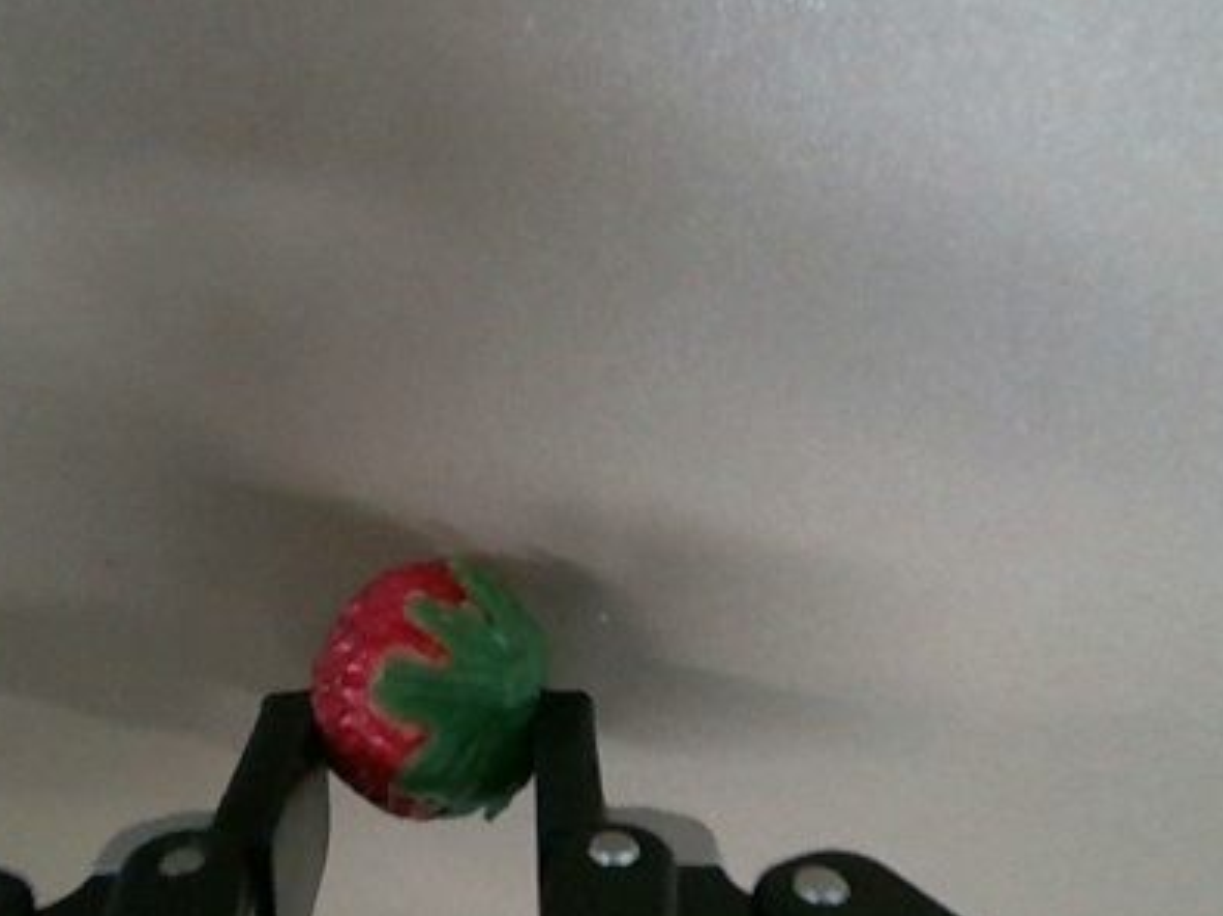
Input: Set the gripper width for the small red strawberry: how wide is it? (in millimeters)
Output: 27 millimeters.
Input: Depth to the small red strawberry, please. (in millimeters)
Output: 140 millimeters.
